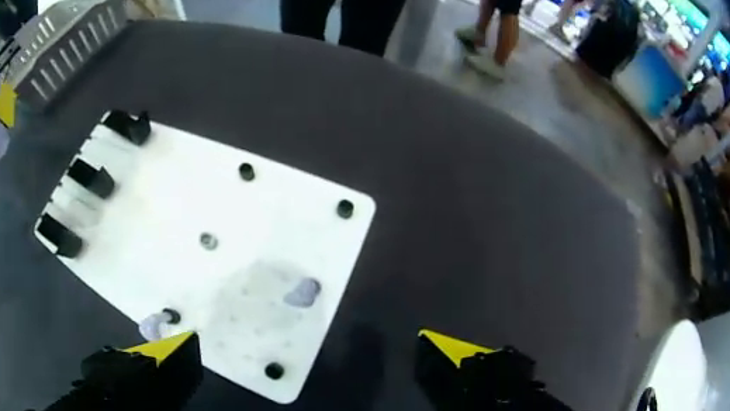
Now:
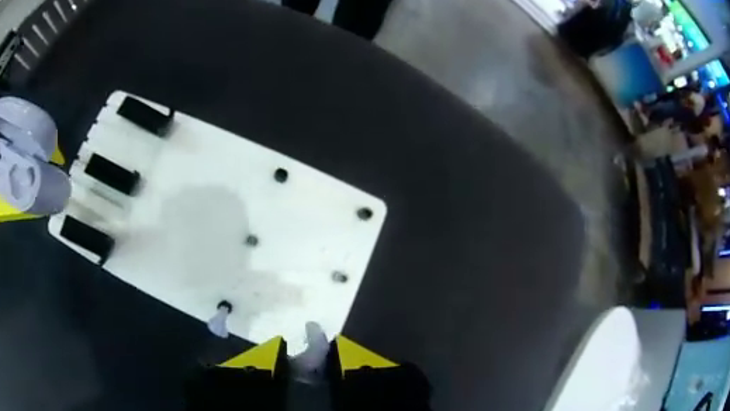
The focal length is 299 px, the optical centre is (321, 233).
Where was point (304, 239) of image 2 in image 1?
[269, 241]
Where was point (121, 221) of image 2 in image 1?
[94, 225]
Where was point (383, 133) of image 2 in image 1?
[369, 126]
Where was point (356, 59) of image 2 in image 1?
[338, 63]
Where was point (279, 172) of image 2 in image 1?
[243, 168]
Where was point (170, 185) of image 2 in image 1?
[143, 189]
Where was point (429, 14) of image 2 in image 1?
[451, 58]
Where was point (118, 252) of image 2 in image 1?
[86, 255]
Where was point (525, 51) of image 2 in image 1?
[550, 82]
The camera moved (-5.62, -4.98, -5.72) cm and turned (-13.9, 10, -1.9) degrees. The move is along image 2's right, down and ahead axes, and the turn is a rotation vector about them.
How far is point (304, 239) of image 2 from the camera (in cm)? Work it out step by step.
In image 1: (269, 241)
Lens distortion: small
With the camera's turn undone = (269, 241) rotated by (13.9, -10, 1.9) degrees = (212, 163)
Shift in x = 212 - 304 = -92 px
Pixels from centre = 212 - 321 = -109 px
Depth = (focal length * move right - pixels from centre * move ahead) / shift = (299 * (-5.62) - (-109) * (-5.72)) / (-92) = (-1680.38 - 623.48) / (-92) = -2303.86 / (-92) = 25.0 cm
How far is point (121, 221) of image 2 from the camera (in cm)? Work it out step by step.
In image 1: (94, 225)
Lens distortion: too large to triangulate
Depth by eye: about 21.9 cm
